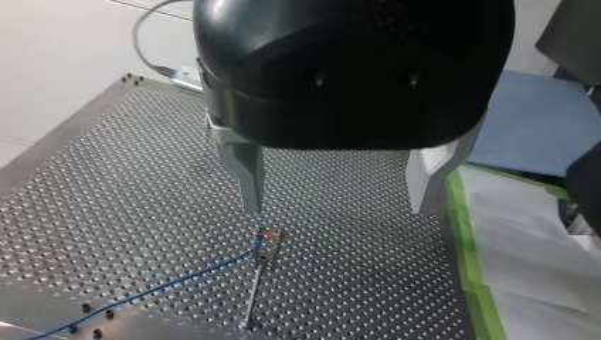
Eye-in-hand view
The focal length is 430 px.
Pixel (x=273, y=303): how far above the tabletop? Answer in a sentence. Its height is 0.0 inches.
